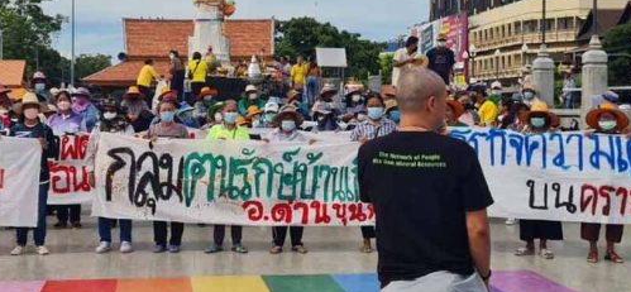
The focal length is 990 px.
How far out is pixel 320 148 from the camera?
469 inches

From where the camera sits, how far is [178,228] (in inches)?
469

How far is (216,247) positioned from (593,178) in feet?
14.4

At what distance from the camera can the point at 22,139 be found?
1141cm

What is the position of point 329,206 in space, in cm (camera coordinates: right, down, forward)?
(16, 72, 1186)

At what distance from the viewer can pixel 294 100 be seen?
18.8 meters

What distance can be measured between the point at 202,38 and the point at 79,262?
3115 cm

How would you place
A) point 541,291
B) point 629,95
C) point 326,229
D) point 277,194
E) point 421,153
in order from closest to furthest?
point 421,153
point 541,291
point 277,194
point 326,229
point 629,95

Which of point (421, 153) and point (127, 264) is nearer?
point (421, 153)

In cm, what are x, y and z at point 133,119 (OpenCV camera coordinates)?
(-238, -35, 1286)

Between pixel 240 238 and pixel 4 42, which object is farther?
pixel 4 42

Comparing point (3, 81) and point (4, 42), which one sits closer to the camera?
point (3, 81)

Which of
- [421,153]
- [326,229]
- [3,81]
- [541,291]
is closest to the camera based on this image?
[421,153]

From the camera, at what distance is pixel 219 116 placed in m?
12.5

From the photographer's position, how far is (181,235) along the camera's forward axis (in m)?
12.1

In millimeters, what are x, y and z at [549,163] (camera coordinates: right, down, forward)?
(2681, 208, 11758)

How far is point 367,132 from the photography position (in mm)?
12057

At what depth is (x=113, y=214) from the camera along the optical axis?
11531 millimetres

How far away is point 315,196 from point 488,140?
7.03ft

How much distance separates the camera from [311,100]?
29.7 m

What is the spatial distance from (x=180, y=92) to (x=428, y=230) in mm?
22559

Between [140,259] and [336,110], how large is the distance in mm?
9369

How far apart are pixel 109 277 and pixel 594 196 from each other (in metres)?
5.53
